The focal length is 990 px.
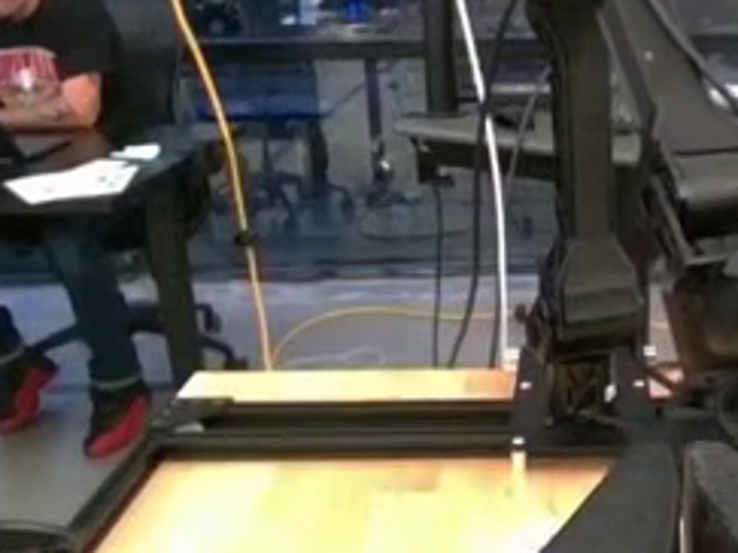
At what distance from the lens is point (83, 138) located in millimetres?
2418

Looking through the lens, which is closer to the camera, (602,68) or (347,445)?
(602,68)

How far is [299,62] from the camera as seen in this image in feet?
12.205

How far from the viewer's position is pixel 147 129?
8.418ft

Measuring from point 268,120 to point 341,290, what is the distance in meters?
0.732

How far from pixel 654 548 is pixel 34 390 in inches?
115.46

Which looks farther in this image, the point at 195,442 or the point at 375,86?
the point at 375,86

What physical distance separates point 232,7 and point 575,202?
321.2cm

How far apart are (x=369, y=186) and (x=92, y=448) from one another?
154.2 centimetres

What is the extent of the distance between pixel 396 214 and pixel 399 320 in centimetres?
68.8

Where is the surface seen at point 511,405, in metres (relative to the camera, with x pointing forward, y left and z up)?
(0.869, -0.127, -0.115)

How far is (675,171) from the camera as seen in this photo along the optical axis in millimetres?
534

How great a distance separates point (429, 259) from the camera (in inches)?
148.17

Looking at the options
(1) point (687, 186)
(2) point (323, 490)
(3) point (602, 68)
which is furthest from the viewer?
(2) point (323, 490)

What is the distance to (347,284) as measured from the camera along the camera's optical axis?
3588 millimetres

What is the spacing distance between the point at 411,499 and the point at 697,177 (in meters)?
0.359

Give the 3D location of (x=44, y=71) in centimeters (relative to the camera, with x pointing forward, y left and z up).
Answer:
(242.3, 70.2, 45.5)

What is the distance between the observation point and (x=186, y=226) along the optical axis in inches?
92.47

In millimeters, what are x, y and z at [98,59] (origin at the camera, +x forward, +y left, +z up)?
(2468, 599, 497)

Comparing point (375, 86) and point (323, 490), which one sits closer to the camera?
point (323, 490)

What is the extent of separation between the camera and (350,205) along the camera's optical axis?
3843 millimetres

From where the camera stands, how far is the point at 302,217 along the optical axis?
3890 mm

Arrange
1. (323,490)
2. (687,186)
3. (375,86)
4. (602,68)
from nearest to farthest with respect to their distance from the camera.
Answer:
1. (687,186)
2. (602,68)
3. (323,490)
4. (375,86)
